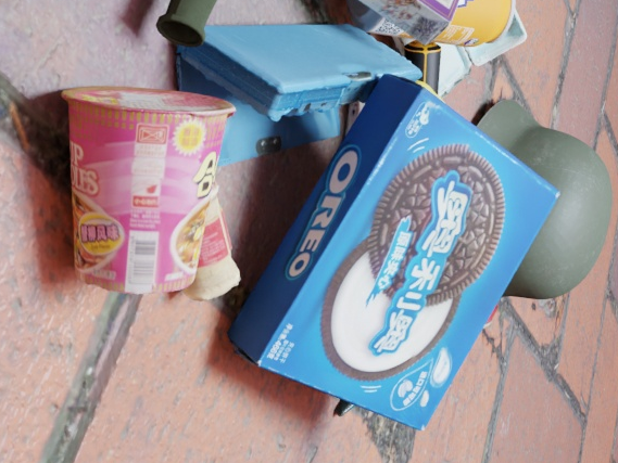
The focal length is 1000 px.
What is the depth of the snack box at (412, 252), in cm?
79.3
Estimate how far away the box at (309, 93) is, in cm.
76.9
